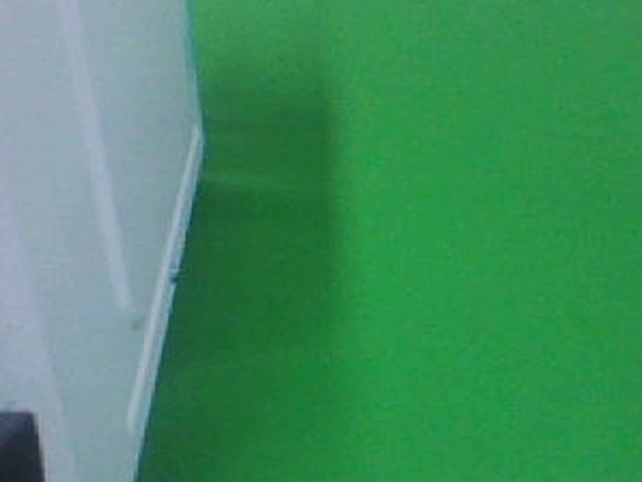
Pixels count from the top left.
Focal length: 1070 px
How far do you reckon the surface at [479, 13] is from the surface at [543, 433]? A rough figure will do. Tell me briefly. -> I'd say 42 centimeters.
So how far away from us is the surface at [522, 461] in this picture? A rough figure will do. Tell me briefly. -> About 40 centimeters from the camera.
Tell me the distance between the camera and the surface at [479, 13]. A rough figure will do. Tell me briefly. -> Looks like 75 centimeters.
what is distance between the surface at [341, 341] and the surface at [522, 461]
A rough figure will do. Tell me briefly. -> Just about 10 centimeters.
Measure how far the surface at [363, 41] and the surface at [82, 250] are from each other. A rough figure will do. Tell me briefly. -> I'd say 43 centimeters.
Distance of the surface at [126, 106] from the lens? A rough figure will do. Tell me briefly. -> It's about 38 centimeters away.
